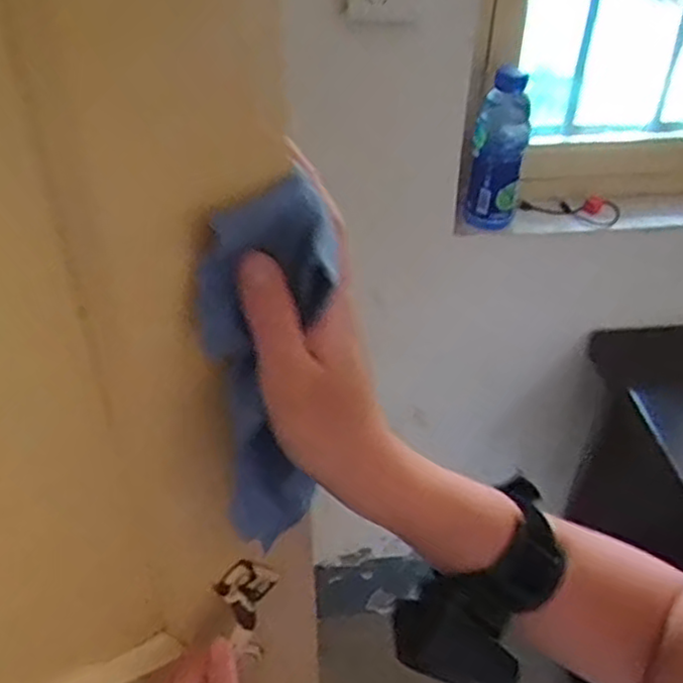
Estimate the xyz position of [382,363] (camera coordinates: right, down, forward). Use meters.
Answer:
(0.069, 0.037, 1.241)

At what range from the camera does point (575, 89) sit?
3.744 feet

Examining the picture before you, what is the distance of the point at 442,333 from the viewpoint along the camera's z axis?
1.183m

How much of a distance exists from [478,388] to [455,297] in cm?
22.0

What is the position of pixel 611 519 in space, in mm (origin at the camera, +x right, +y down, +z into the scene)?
(516, 339, 1411)

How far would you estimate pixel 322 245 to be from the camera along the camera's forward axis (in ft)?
0.927

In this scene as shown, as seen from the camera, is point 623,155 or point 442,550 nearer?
point 442,550

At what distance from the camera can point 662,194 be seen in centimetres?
109.6

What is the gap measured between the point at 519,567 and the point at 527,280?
0.742 meters

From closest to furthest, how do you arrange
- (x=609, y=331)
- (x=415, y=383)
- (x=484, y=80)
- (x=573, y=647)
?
(x=573, y=647), (x=484, y=80), (x=609, y=331), (x=415, y=383)

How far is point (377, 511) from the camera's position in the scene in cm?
32.6

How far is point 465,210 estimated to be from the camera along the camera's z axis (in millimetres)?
974

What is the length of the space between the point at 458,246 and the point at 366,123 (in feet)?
0.730

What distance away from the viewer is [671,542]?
141.4 cm

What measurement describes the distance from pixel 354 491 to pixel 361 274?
826mm

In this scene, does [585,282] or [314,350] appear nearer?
[314,350]

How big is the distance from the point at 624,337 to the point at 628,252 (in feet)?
0.571

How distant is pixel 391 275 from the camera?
111.0cm

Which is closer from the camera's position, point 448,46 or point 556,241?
point 448,46

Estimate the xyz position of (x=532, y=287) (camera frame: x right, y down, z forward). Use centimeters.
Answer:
(27.2, -7.8, 105.7)

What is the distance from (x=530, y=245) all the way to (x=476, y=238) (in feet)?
0.240

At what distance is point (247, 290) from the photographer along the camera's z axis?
28.4 centimetres

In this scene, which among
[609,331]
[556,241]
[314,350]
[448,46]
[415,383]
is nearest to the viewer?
[314,350]
